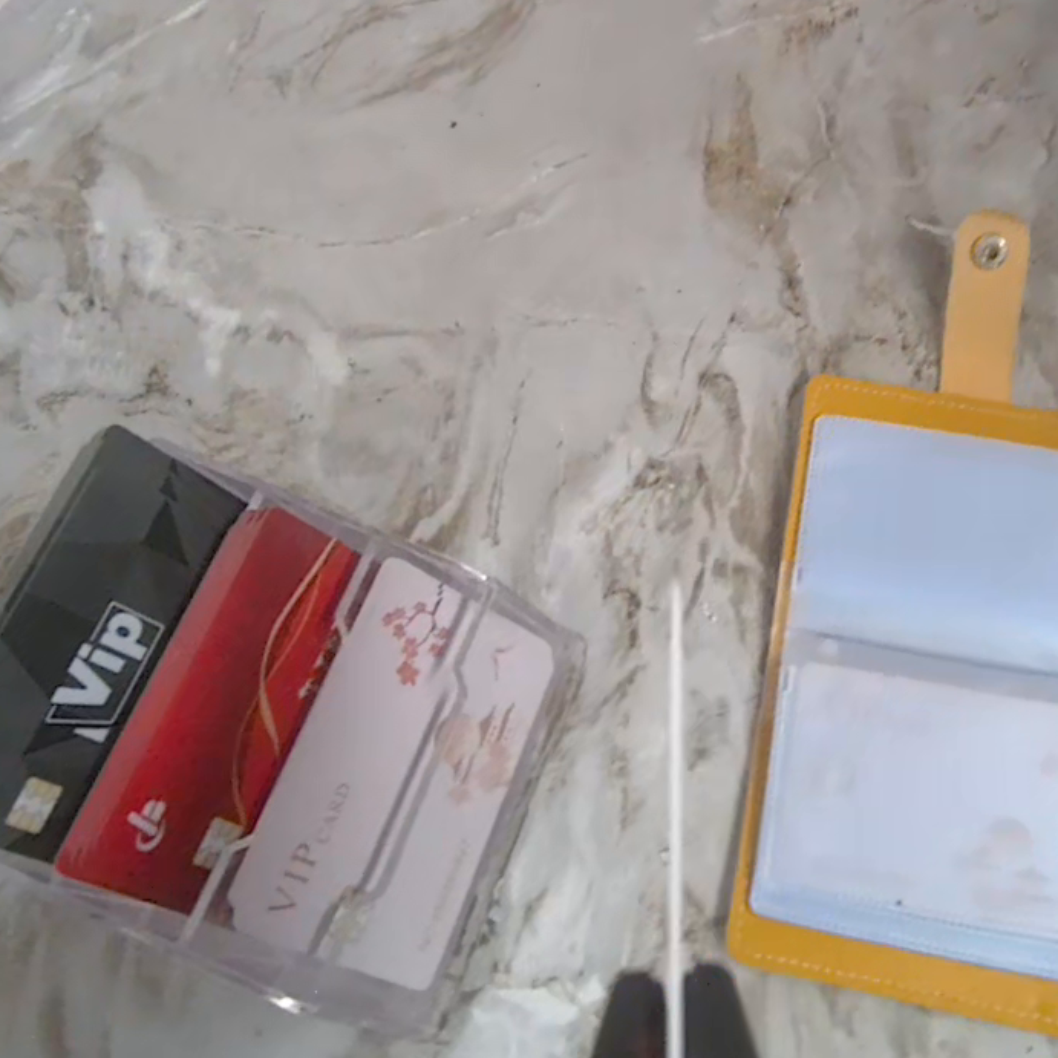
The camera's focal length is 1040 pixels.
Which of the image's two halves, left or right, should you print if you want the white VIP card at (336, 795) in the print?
Left
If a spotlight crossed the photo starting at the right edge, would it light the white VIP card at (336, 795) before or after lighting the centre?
After
